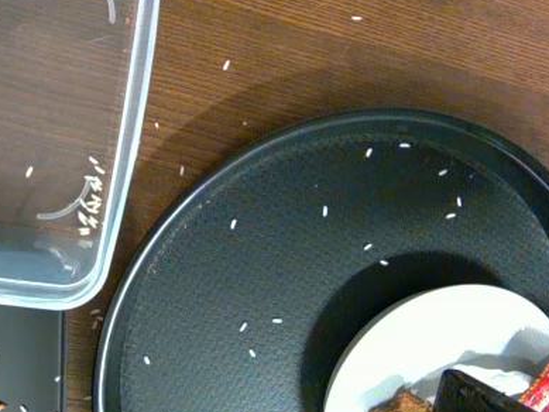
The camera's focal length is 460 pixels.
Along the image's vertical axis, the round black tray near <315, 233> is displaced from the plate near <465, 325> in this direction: up.
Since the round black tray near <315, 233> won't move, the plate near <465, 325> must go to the left in the image to meet it.
